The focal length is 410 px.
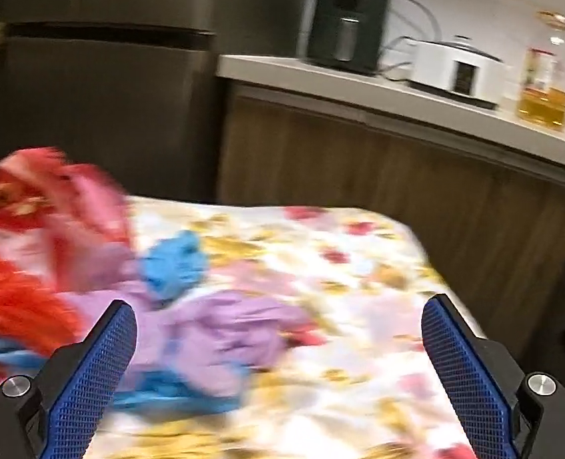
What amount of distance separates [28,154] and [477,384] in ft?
1.047

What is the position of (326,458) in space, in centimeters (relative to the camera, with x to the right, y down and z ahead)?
(2.4, 12.7, 19.9)

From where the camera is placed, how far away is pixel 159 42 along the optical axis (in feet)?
2.475

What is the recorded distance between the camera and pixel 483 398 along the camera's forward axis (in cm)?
7.4

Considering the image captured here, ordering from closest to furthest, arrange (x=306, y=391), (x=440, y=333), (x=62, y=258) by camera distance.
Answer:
(x=440, y=333)
(x=306, y=391)
(x=62, y=258)

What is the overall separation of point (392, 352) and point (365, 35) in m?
0.961

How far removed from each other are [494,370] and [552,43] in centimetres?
118.9

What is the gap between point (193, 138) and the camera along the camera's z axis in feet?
2.775

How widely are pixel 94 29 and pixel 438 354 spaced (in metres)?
0.971

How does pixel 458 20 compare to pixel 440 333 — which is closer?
pixel 440 333

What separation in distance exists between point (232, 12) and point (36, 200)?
0.726 meters

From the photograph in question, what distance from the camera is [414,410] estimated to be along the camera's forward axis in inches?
9.73

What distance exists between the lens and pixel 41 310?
18.6 cm

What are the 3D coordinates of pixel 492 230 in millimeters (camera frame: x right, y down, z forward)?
(454, 8, 797)

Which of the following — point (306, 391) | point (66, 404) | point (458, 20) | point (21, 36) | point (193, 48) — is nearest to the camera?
point (66, 404)

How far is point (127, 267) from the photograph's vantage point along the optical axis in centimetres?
25.1

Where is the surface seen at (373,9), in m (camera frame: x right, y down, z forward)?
(0.261, -0.619, 1.012)

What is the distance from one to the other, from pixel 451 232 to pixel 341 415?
69.3 centimetres

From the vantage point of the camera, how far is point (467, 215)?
80.6 centimetres

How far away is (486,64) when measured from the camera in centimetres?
87.9

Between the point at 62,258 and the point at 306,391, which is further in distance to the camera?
the point at 62,258

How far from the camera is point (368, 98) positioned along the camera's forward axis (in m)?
0.774
